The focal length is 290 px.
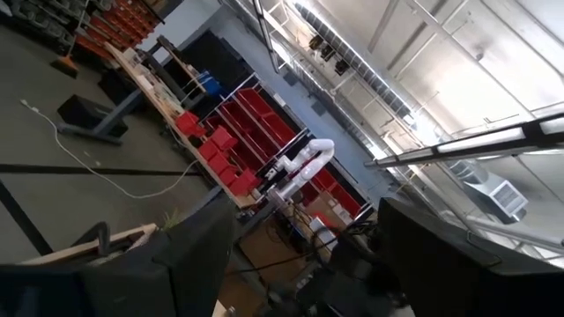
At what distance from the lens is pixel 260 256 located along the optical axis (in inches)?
96.49

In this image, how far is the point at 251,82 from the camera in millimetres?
4641

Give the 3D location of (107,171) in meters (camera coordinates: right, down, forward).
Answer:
(-1.547, 0.089, 2.494)

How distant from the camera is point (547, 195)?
119.17 inches

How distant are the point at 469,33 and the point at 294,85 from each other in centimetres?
288.1

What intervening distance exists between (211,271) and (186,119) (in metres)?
2.281

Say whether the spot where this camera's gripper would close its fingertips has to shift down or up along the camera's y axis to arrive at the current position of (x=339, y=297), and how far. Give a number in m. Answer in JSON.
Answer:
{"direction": "down", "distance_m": 0.123}

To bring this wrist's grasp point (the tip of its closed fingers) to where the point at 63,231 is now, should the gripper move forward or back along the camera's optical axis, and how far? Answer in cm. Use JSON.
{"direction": "forward", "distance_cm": 154.4}

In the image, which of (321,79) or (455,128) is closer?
(455,128)

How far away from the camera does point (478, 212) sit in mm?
4064

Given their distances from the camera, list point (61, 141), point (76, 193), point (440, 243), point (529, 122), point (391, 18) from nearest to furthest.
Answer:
point (440, 243) < point (529, 122) < point (76, 193) < point (61, 141) < point (391, 18)

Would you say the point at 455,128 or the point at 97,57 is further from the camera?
the point at 97,57

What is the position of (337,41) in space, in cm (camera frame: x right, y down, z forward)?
(69.5, -155.8, 371.1)

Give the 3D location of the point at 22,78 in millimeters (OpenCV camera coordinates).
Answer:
(-2292, -723, 2480)

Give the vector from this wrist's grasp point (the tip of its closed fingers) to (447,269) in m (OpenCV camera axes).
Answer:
(0.030, 0.008, -0.040)

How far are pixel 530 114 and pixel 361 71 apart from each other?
75.60 inches

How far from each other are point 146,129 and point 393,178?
12.966ft

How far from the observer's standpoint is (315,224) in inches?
90.62

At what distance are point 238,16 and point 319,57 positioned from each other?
5.681 feet

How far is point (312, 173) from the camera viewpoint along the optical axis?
89.39 inches

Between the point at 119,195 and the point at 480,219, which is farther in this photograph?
the point at 480,219

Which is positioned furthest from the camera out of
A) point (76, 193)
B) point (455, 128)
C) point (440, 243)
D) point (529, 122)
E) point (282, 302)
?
point (455, 128)

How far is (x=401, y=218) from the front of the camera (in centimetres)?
8.9

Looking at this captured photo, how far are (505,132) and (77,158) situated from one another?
3102 millimetres

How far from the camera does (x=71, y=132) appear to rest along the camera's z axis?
8.030 ft

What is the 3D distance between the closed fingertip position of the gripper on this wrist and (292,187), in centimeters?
222.2

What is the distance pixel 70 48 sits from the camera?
347.2cm
